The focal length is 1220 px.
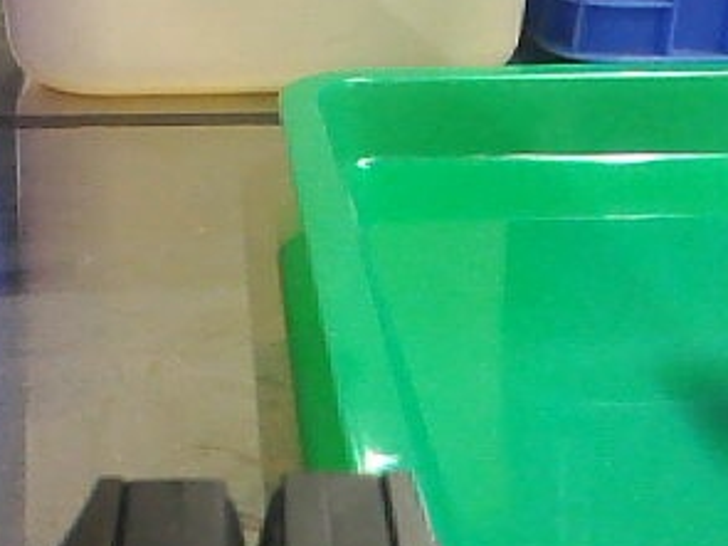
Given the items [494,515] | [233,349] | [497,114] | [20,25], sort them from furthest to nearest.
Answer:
[20,25], [497,114], [233,349], [494,515]

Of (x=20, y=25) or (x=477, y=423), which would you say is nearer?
(x=477, y=423)

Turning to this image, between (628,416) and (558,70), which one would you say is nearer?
(628,416)

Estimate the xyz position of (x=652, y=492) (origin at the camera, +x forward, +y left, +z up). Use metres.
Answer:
(0.262, -0.060, -0.046)

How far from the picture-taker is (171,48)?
483 mm

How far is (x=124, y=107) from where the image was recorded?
481mm

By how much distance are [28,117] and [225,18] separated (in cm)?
8.8

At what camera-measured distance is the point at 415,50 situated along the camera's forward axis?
0.502 metres

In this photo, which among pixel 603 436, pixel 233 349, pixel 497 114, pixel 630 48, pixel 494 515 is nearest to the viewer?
pixel 494 515

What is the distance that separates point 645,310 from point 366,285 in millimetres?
96

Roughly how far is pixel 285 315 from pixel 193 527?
0.233 meters

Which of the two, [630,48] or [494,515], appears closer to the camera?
[494,515]

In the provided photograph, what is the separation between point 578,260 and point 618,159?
0.286ft

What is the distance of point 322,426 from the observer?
0.835 feet

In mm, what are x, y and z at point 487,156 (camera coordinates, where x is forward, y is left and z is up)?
(436, -44, 41)

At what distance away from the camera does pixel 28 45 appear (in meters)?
0.485

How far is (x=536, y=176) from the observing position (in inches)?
16.72

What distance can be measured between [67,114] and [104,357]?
0.195 meters

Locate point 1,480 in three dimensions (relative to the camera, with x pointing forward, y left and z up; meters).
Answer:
(0.254, 0.077, -0.044)

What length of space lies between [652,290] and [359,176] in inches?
4.39

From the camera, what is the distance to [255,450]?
270 millimetres

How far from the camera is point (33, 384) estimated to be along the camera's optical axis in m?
0.290

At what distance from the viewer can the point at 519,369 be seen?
0.308 metres
